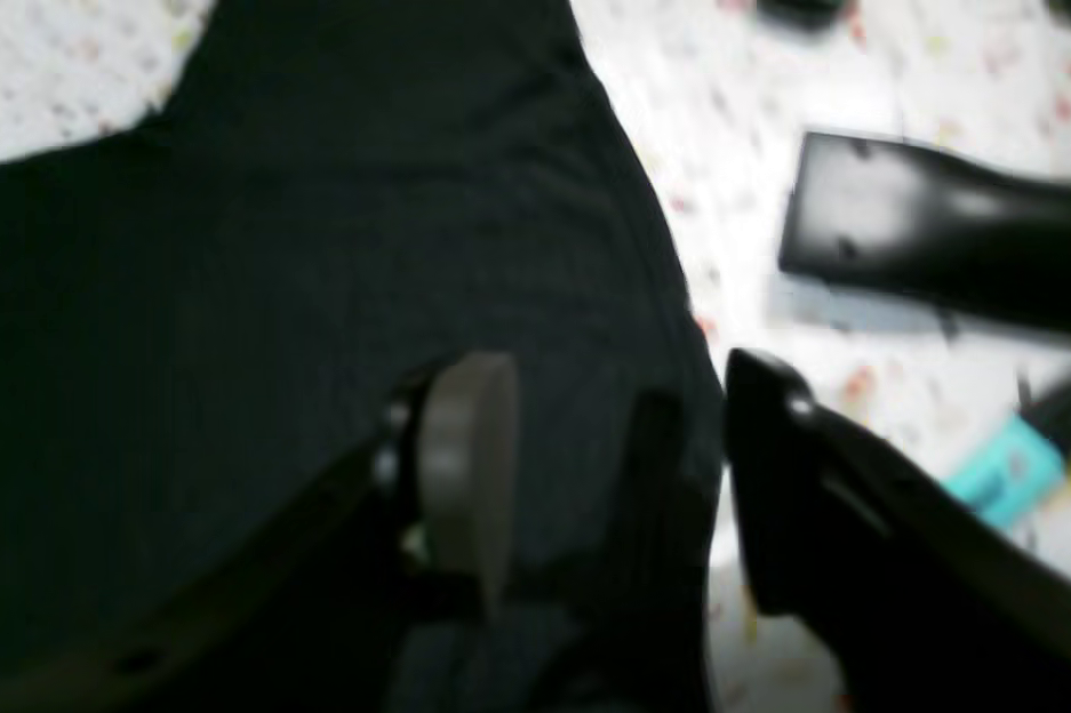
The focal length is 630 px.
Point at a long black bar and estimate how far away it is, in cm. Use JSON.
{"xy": [1033, 270], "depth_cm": 22.4}
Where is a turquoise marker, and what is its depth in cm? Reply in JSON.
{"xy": [1022, 451], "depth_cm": 22.0}
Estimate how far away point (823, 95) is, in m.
0.27
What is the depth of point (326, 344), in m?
0.26
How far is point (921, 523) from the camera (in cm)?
6.9
